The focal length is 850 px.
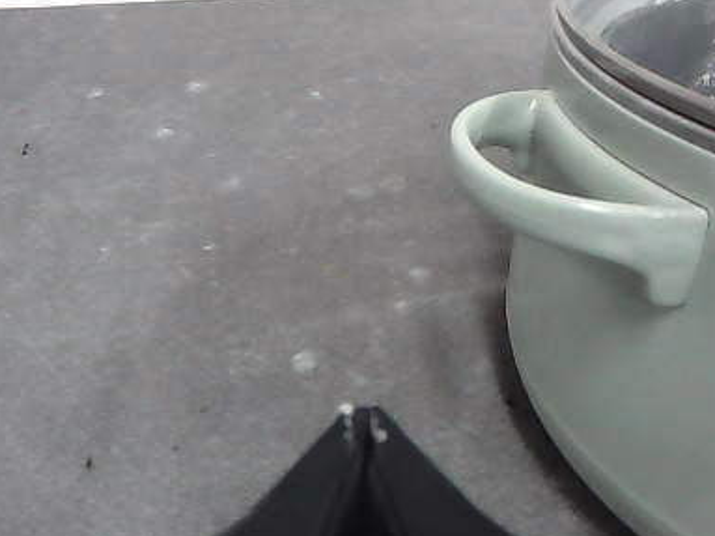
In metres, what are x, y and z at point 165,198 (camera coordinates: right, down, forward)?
(-0.100, -0.036, 0.441)

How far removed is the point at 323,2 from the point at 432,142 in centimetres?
27.8

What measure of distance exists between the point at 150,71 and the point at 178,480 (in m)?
0.38

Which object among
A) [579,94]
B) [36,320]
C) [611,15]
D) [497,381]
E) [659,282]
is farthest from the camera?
[36,320]

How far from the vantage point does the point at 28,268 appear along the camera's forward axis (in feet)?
1.28

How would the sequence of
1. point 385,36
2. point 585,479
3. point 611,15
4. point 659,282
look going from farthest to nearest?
1. point 385,36
2. point 611,15
3. point 585,479
4. point 659,282

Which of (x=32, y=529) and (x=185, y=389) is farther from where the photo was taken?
(x=185, y=389)

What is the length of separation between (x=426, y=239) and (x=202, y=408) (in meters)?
0.14

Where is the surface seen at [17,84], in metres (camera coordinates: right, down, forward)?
(-0.229, -0.124, 0.576)

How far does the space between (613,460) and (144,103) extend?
410 millimetres

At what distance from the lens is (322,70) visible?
583mm

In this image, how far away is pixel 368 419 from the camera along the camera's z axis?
0.410 feet

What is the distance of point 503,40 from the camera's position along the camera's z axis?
2.034ft

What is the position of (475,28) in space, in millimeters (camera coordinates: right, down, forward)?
(89, -181, 642)

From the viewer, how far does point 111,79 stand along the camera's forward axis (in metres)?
0.58

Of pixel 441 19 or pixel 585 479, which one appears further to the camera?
pixel 441 19

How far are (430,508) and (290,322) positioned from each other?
25.8cm

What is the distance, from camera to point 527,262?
266 millimetres

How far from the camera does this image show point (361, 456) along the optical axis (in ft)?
0.37

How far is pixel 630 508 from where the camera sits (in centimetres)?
22.9

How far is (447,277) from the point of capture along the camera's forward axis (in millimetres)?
374

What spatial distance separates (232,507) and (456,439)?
0.260 feet

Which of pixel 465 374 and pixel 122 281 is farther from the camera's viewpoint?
pixel 122 281
